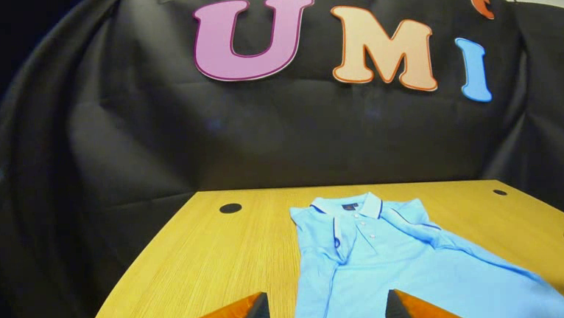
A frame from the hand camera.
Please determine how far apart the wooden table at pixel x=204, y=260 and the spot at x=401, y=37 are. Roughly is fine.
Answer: 78 centimeters.
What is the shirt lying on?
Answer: The shirt is lying on the wooden table.
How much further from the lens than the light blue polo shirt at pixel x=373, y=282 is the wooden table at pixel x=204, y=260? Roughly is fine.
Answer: 8 centimeters.
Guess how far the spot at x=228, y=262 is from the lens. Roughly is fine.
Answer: 32 centimeters.
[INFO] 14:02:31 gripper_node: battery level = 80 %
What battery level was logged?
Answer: 80 %
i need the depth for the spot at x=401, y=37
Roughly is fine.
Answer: 55 centimeters.
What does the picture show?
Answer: A light blue collared shirt lies on a wooden table in front of a black backdrop with colorful letters, with gripper fingers at the bottom edge.
